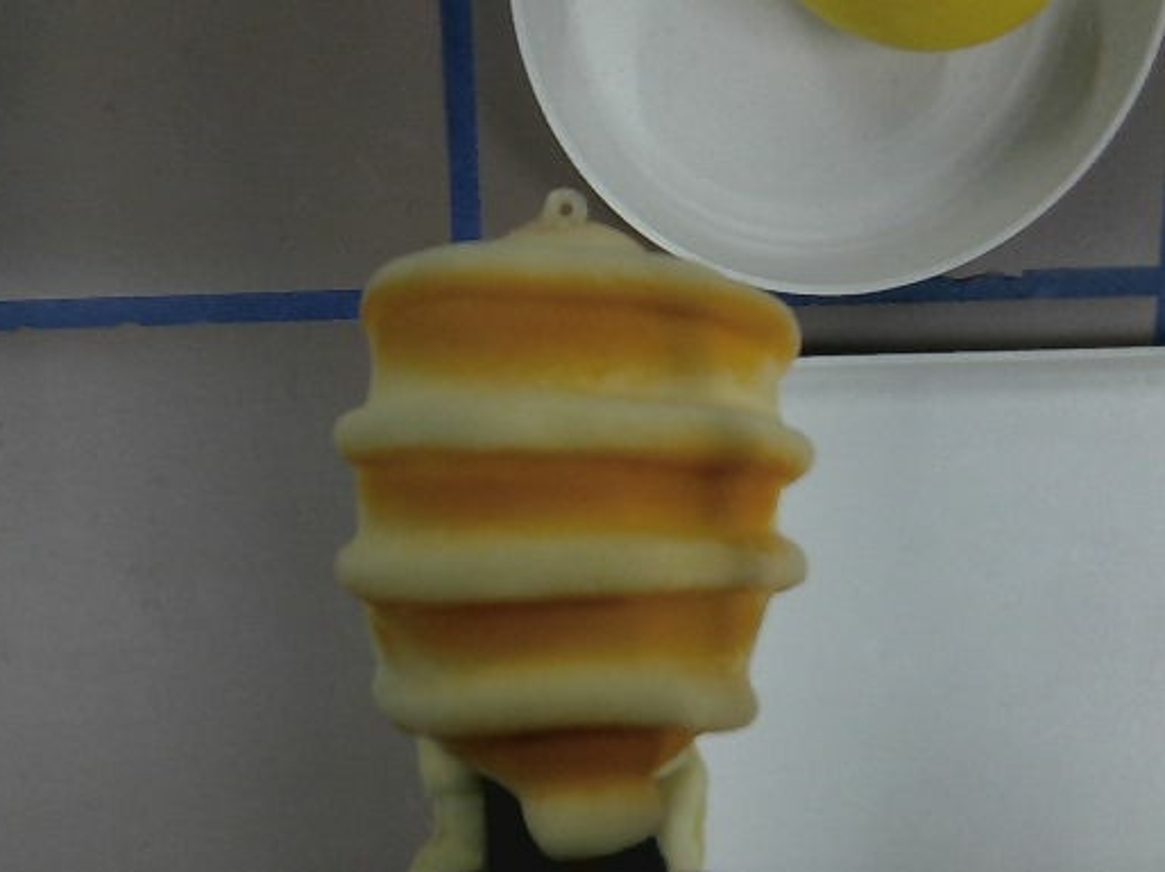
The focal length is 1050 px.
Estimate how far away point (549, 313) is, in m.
0.13
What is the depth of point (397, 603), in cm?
12.9
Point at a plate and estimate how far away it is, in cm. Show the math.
Position in the image: (798, 157)
Edges: (538, 101), (1134, 101)
Span in pixels = 1134 - 538 = 596 px
True span ≈ 18.1 cm
Distance = focal length × true span / span in pixels = 1050 × 18.1 / 596 = 31.9 cm
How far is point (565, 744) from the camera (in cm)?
12.7
